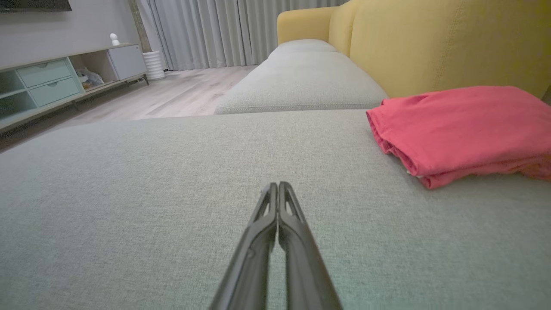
Query: What's the distance to the spot at (72, 114) from the camera position?
Result: 190.8 cm
Query: What's the distance to the spot at (133, 201) from the camera position?
Result: 22.8 cm
Query: What's the distance to the spot at (220, 38) from the camera position?
Result: 326.8 cm
Query: What's the distance to the spot at (316, 126) from the camera position?
Result: 34.5 cm
Query: What's the distance to the spot at (164, 206) from the camera position?
Result: 21.8 cm
